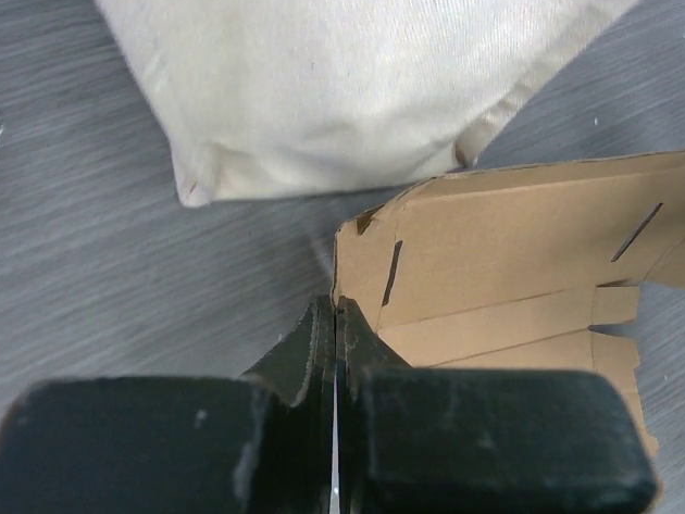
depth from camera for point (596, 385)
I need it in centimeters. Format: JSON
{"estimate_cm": 3.5}
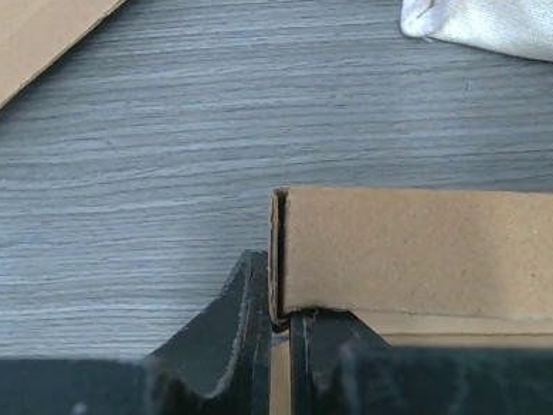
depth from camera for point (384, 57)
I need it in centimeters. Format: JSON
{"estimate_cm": 20.5}
